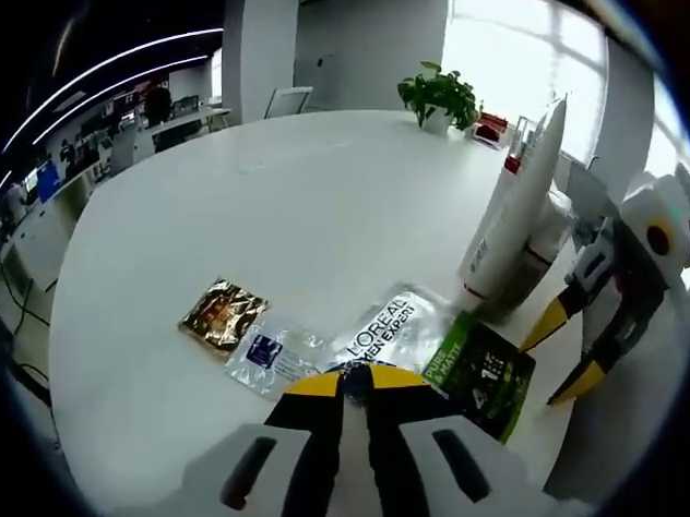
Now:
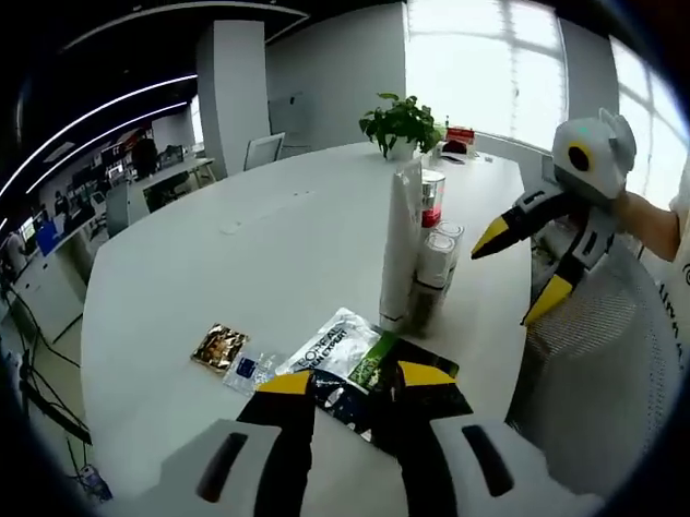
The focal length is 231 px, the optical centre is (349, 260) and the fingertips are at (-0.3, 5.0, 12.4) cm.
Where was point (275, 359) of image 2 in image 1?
[313, 341]
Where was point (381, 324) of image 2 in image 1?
[458, 301]
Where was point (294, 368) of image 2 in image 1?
[341, 356]
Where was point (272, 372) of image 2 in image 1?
[307, 361]
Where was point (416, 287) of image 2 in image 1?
[524, 257]
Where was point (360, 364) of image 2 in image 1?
[436, 356]
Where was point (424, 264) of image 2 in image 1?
[542, 230]
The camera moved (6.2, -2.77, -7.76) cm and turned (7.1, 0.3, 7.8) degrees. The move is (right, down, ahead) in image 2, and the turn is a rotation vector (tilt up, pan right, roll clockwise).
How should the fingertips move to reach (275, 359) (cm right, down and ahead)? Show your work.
In image 1: (313, 341)
Lens distortion: too large to triangulate
Estimated depth ≈ 22.9 cm
Right of the camera ≈ -8.2 cm
Down from the camera ≈ 11.0 cm
From the fingertips = (right, down, depth) − fingertips = (-8.2, 11.0, 22.9) − (-0.3, 5.0, 12.4) = (-7.9, 6.0, 10.5) cm
Would closing now pinch that exact spot? no
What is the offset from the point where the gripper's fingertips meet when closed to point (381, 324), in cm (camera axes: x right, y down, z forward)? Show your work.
In image 1: (458, 301)
Lens distortion: too large to triangulate
Estimated depth ≈ 25.4 cm
Right of the camera ≈ 3.6 cm
Down from the camera ≈ 7.3 cm
From the fingertips = (right, down, depth) − fingertips = (3.6, 7.3, 25.4) − (-0.3, 5.0, 12.4) = (3.9, 2.3, 13.0) cm
Would closing now pinch that exact spot? no
